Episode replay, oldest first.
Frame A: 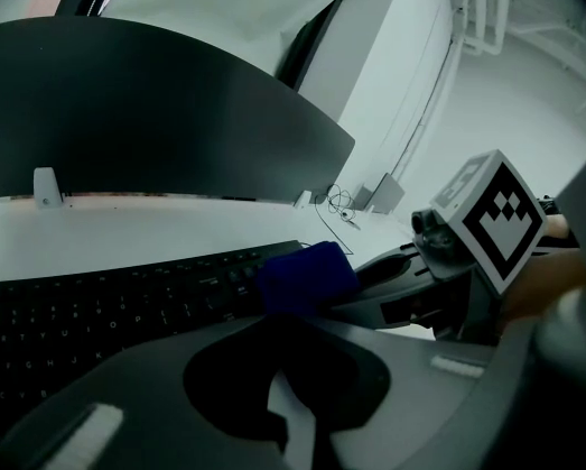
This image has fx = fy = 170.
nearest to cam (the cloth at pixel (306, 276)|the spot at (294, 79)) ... the cloth at pixel (306, 276)
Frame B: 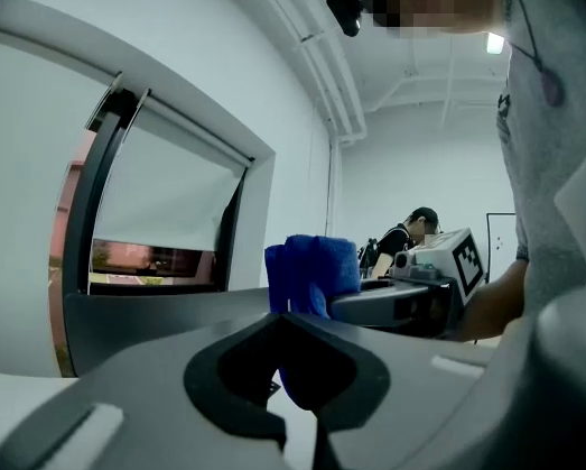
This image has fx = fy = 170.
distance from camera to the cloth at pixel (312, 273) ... 14.1 cm
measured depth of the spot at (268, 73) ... 84.9 cm
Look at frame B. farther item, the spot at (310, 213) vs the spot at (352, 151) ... the spot at (352, 151)
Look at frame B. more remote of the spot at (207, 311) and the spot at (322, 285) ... the spot at (207, 311)
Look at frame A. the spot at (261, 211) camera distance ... 37.9 cm
